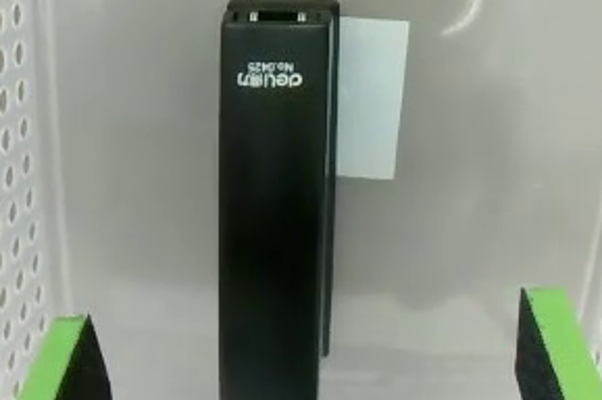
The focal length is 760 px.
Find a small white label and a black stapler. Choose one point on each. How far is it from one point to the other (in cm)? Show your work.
Small white label: pixel (369, 98), depth ≈ 22.7 cm
Black stapler: pixel (278, 211), depth ≈ 19.2 cm
Gap across the image ≈ 4.2 cm
Depth gap = 22.7 − 19.2 = 3.5 cm
Straight-line distance = √(gap across the image² + depth gap²) = √(4.2² + 3.5²) = 5.5 cm
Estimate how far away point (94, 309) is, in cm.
26.1
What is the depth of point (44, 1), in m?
0.229
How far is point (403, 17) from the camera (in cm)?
21.9
